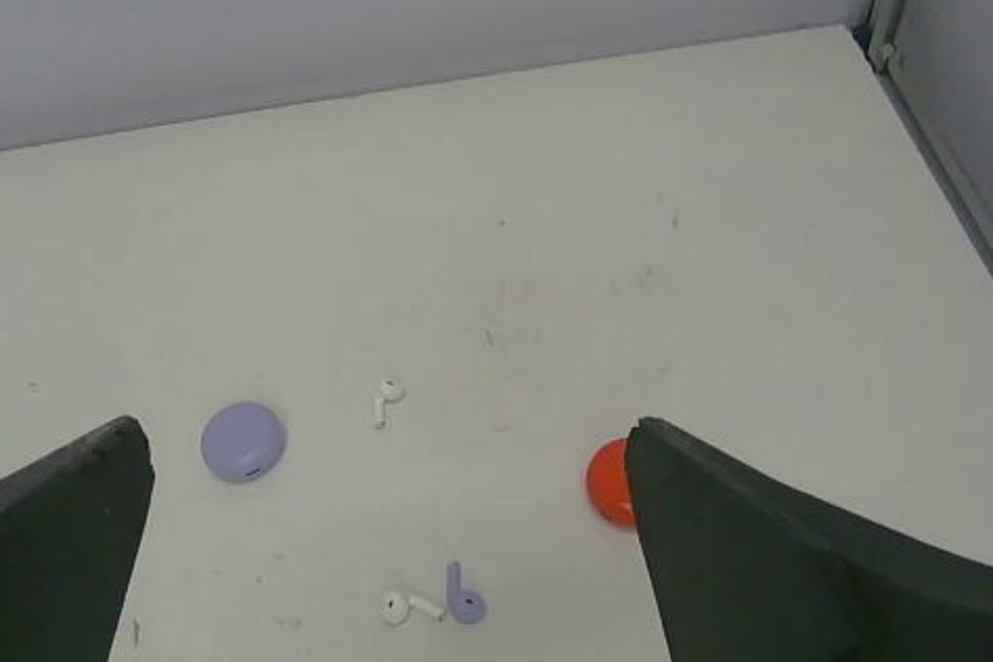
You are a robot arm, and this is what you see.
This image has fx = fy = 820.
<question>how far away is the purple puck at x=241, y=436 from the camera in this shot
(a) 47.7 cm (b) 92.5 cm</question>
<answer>(a) 47.7 cm</answer>
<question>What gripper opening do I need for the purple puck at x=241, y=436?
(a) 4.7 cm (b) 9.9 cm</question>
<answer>(a) 4.7 cm</answer>
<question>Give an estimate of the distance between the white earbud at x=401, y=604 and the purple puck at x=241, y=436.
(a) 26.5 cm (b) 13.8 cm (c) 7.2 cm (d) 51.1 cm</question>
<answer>(b) 13.8 cm</answer>
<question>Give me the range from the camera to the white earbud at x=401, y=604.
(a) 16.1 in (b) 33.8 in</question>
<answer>(a) 16.1 in</answer>
